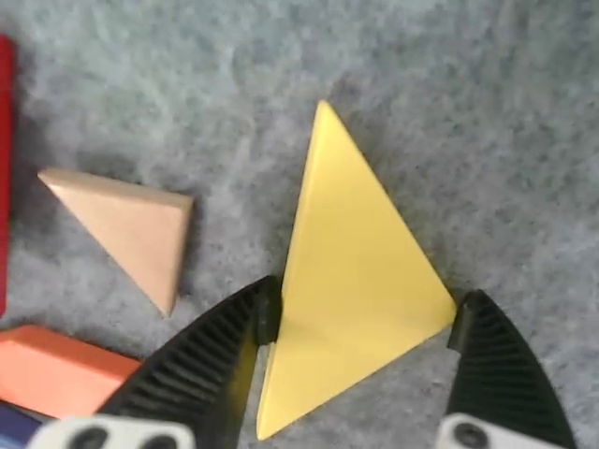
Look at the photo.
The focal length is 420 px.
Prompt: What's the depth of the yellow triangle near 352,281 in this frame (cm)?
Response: About 10.9 cm from the camera.

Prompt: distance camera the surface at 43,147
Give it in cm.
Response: Around 10.5 cm.

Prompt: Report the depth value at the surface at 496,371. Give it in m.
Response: Roughly 0.089 m.

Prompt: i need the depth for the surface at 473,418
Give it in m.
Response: Approximately 0.075 m.

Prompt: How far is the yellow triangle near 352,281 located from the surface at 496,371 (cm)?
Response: Just about 3.7 cm.

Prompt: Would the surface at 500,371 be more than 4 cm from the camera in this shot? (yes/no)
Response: yes

